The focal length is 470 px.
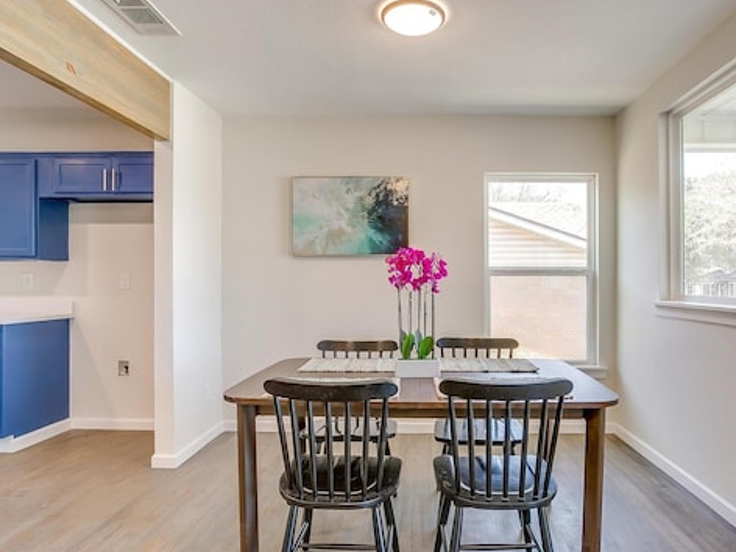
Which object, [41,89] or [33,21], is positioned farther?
[41,89]

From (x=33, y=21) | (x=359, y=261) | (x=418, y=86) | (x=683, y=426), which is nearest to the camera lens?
(x=33, y=21)

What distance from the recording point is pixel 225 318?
3.79 m

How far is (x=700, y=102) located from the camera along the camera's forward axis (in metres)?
2.51

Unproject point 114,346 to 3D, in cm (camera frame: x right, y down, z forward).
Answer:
(-194, 56, 386)

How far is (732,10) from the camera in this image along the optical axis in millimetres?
2054

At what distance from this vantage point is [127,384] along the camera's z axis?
152 inches

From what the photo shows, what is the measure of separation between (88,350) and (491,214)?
3315 millimetres

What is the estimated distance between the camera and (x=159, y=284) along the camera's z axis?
3128 millimetres

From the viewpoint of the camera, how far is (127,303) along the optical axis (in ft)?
12.6

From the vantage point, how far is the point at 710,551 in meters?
1.86

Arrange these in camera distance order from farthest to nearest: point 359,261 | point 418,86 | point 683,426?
point 359,261, point 418,86, point 683,426

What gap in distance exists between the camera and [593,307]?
138 inches

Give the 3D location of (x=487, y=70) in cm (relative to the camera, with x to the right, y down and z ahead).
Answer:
(73, -123, 281)

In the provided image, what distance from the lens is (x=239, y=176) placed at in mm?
3794

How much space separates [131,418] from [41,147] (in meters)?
2.17

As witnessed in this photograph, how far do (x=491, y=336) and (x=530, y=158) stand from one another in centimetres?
141

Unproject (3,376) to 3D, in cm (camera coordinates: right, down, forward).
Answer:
(-237, 67, 335)

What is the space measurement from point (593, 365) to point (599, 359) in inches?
2.7

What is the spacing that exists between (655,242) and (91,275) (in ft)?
13.4

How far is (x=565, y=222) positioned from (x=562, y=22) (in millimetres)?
1659

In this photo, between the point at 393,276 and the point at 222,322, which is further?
the point at 222,322

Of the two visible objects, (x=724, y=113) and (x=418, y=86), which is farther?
(x=418, y=86)
